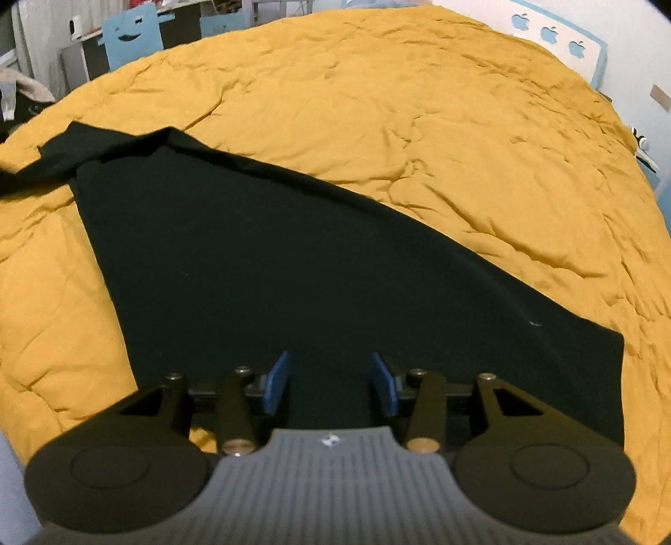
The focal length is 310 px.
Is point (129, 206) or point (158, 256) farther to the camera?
point (129, 206)

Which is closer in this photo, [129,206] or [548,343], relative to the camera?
[548,343]

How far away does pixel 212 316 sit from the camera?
191mm

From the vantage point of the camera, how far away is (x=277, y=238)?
0.799 ft

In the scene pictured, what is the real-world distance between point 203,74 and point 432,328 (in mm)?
697

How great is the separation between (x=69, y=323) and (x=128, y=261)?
2.74 inches

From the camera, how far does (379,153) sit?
1.229ft

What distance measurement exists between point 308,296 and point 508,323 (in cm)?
15.2

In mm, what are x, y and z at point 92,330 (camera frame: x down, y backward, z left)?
(34, -167, 165)

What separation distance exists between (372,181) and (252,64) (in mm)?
537

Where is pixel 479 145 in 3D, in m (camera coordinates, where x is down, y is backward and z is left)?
(-0.212, -0.418, -0.230)

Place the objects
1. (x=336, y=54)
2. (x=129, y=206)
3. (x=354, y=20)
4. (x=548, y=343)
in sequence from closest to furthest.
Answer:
(x=548, y=343) → (x=129, y=206) → (x=336, y=54) → (x=354, y=20)

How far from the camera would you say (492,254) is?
27.1 cm

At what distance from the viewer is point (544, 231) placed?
0.986 ft

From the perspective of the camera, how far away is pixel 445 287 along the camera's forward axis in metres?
0.226

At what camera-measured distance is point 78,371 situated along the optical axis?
14.6 centimetres

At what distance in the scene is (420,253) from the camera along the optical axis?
242 millimetres

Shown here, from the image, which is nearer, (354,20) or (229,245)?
(229,245)

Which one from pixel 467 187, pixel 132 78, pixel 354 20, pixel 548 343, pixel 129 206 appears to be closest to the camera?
pixel 548 343

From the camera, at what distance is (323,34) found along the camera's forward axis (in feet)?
2.672

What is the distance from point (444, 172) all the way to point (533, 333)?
233 millimetres

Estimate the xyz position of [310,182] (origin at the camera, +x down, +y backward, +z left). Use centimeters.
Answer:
(-9.1, -28.0, 2.0)

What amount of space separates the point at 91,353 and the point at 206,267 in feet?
0.348
